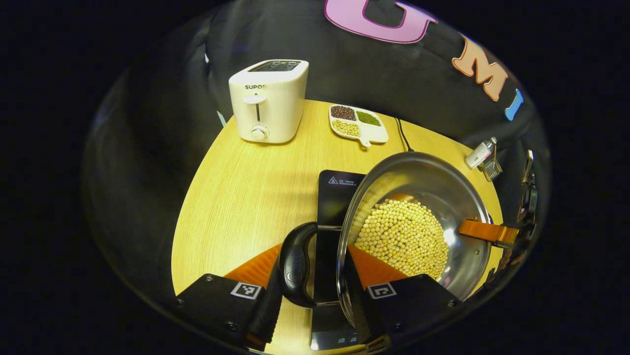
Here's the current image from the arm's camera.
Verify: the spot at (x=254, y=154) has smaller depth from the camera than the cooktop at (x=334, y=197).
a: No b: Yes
a: No

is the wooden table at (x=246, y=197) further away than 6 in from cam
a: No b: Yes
b: Yes

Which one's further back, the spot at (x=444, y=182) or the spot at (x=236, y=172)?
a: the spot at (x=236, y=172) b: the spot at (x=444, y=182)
a: the spot at (x=236, y=172)

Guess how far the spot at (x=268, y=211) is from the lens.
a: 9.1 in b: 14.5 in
a: 9.1 in

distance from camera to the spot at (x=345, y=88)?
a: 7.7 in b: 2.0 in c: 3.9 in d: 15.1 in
d: 15.1 in

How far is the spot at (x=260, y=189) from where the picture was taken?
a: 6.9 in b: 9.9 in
b: 9.9 in

